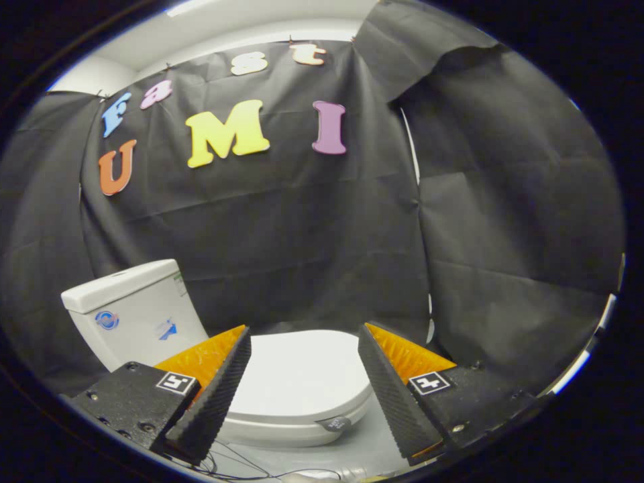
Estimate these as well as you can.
**Question:** Give the depth of the tank located at (x=132, y=312) relative to the camera.
**Answer:** Roughly 0.287 metres

**Question:** Using depth, how far is pixel (x=382, y=241) from the tank located at (x=132, y=312)?
**Answer:** Roughly 1.011 metres

**Question:** Please report the distance between the lens and pixel (x=233, y=149).
**Answer:** Roughly 0.845 metres

**Question:** the depth at pixel (x=337, y=129)?
**Answer:** Roughly 0.891 metres

**Question:** Let me know the depth of pixel (x=453, y=212).
**Answer:** Roughly 0.707 metres

**Question:** Is pixel (x=251, y=276) more in the foreground than pixel (x=131, y=302)? (yes/no)
**Answer:** No

**Question:** I'd like the distance from the camera to pixel (x=382, y=241).
**Answer:** Roughly 1.017 metres

**Question:** Work out how far pixel (x=276, y=275) is from the camera's viewpoint.
**Answer:** Roughly 1.015 metres

